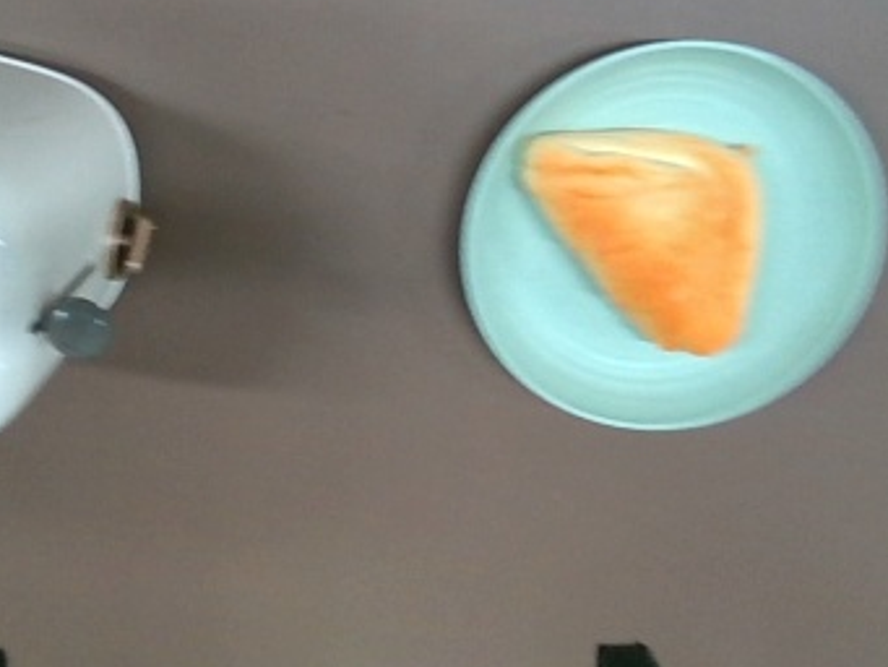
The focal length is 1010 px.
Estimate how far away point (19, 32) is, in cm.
48.3
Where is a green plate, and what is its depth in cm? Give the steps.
Pixel: (821, 293)
Edges: (459, 235), (886, 235)
Apparent span = 886 - 459 = 427 px
Physical span ≈ 20.7 cm
Distance = focal length × physical span / apparent span = 1010 × 20.7 / 427 = 49.0 cm
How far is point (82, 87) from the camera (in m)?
0.475
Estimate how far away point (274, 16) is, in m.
0.475
